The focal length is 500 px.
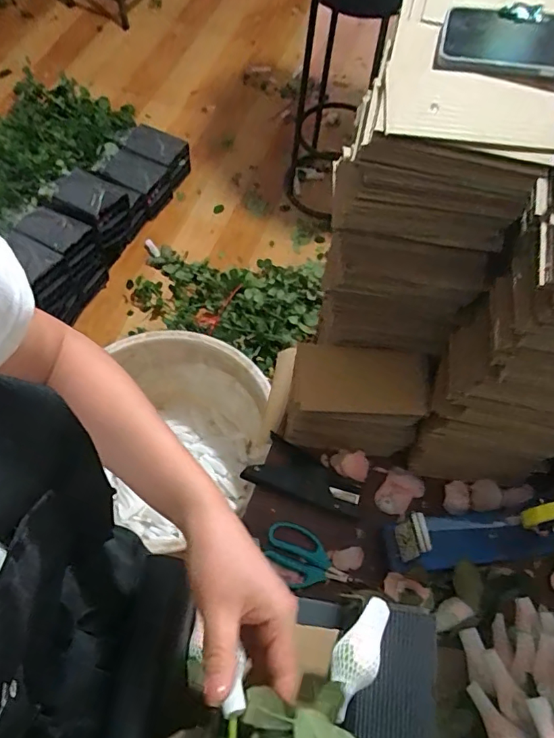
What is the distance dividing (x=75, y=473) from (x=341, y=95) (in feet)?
8.406

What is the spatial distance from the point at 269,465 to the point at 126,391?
0.277m

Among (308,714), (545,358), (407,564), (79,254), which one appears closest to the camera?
(308,714)

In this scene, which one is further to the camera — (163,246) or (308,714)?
(163,246)

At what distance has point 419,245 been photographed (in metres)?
0.501

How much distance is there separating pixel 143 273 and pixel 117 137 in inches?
25.53

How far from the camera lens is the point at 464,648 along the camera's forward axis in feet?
1.747

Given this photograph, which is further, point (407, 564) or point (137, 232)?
point (137, 232)

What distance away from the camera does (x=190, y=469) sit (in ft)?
1.216

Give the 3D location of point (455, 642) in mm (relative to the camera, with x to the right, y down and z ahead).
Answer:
(203, 311, 542)

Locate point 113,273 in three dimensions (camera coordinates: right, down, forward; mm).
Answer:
(-640, -367, 1975)

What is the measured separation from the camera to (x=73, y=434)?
0.857ft

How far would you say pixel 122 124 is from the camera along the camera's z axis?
2.185 metres

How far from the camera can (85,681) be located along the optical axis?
377mm

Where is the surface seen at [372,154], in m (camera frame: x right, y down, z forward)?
(0.082, -0.183, 0.457)

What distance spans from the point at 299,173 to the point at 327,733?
7.523 feet

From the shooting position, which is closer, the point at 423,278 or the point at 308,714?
the point at 308,714

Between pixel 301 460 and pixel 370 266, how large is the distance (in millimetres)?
265

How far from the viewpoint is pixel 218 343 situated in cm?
134.6

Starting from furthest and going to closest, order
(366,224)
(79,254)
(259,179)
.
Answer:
(259,179), (79,254), (366,224)

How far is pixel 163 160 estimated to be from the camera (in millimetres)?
2113

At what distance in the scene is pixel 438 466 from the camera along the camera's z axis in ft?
2.094

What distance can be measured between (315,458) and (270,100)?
7.808 ft
